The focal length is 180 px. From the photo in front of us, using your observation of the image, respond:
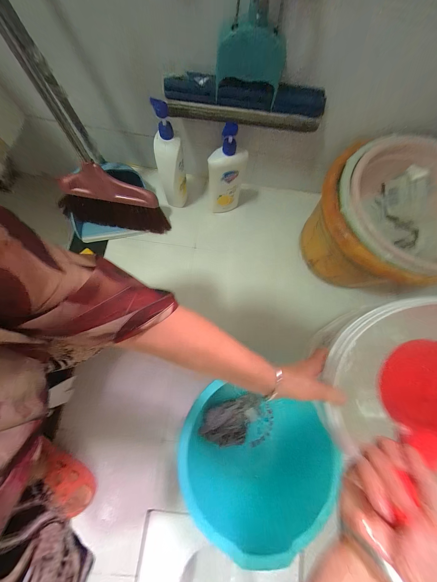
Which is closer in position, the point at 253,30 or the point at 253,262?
the point at 253,30

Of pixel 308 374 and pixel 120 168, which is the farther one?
pixel 120 168

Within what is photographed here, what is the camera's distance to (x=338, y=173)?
1.516 feet

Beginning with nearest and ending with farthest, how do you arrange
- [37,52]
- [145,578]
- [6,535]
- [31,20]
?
[6,535] < [37,52] < [31,20] < [145,578]

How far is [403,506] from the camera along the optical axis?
146 millimetres

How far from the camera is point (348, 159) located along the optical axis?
0.450m

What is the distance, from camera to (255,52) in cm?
39.5

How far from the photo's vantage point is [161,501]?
49.6 centimetres

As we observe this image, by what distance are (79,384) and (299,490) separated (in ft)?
2.096

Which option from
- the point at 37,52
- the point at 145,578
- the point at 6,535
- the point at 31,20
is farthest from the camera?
the point at 145,578

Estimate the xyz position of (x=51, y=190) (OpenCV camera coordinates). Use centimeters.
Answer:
(-75.3, -45.2, 82.7)

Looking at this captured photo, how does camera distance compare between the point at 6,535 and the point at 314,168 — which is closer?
the point at 6,535

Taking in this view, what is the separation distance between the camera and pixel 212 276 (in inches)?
25.50

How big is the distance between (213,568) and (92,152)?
4.228ft

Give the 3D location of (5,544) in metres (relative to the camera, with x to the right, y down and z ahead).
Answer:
(-0.267, 0.317, 0.230)

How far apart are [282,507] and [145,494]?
36.3cm

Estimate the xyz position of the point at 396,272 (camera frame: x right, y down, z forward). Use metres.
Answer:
(0.394, -0.041, 0.407)

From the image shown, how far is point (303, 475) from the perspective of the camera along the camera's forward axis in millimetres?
438

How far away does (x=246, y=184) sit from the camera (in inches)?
27.26

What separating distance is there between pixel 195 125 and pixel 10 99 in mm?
554

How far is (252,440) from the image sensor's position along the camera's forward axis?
0.521 meters

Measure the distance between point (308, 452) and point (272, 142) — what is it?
0.853 m

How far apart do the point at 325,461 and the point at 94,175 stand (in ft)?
3.143
